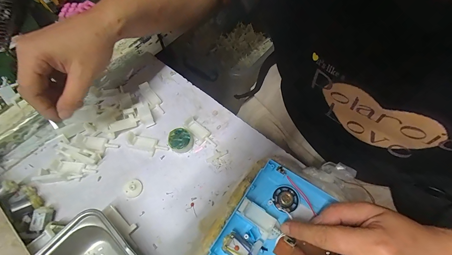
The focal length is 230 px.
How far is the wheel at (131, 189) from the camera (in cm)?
30.7
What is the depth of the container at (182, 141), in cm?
33.2
